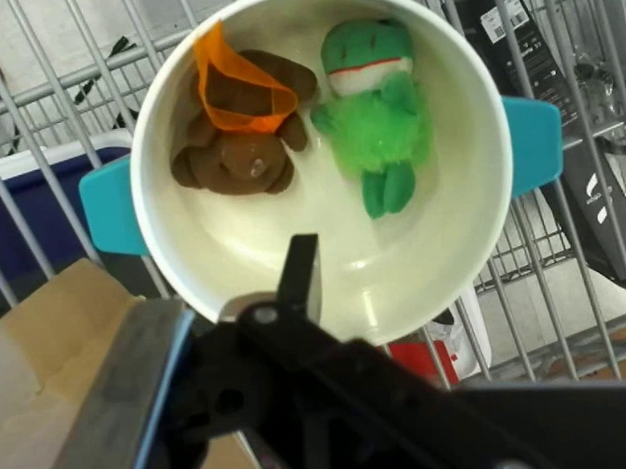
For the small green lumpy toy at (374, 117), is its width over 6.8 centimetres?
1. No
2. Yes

1

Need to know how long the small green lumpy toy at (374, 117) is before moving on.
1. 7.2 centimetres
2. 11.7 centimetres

1

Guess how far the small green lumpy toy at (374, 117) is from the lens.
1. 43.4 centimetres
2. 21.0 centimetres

2

